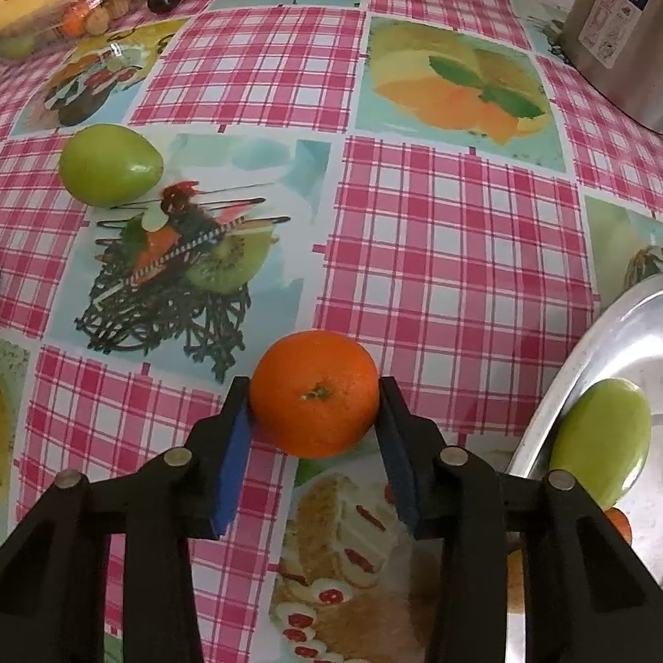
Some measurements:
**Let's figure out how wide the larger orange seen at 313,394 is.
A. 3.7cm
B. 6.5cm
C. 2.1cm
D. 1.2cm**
A. 3.7cm

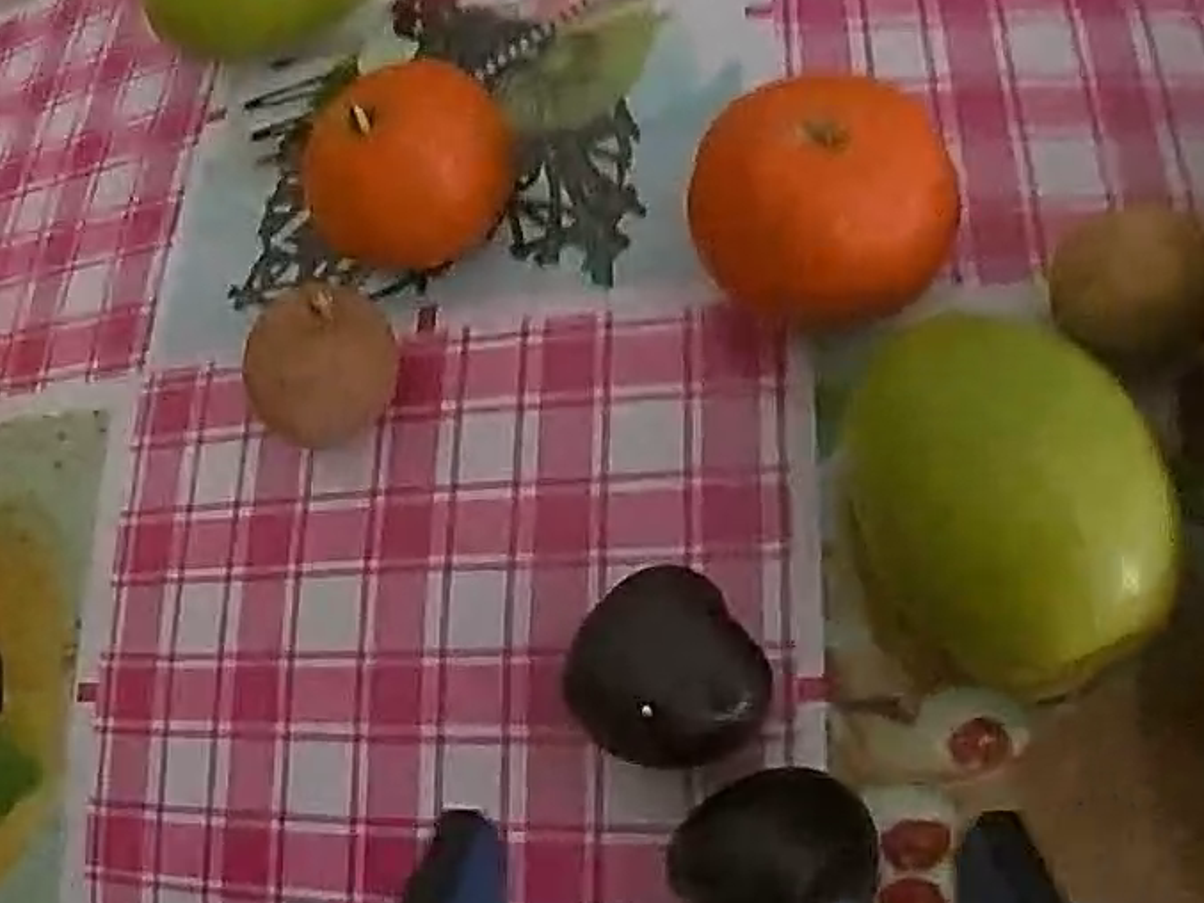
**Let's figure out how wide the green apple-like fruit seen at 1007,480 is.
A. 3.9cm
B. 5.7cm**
A. 3.9cm

